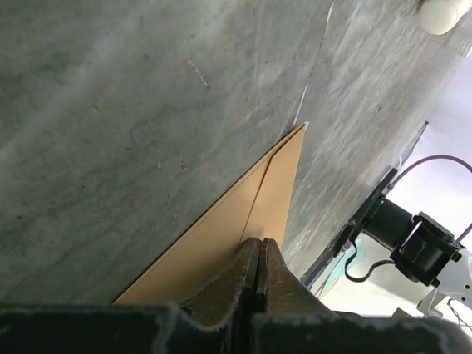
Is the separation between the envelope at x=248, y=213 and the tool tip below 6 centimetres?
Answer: Yep.
